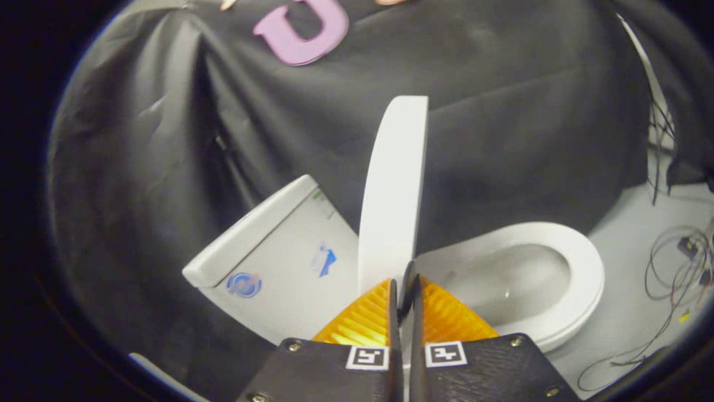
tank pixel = x=272, y=254
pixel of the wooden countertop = no wooden countertop in this image
